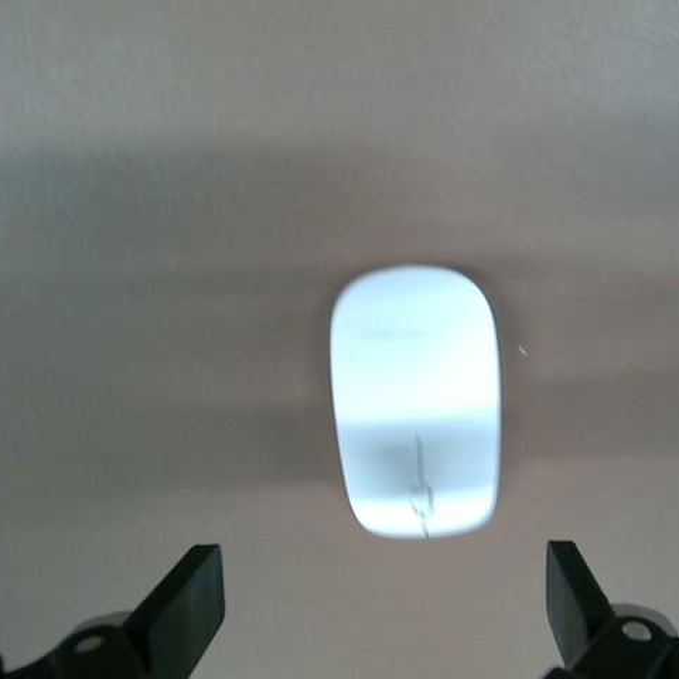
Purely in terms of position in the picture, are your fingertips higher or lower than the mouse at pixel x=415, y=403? Lower
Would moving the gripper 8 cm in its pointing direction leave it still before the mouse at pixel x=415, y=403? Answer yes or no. No
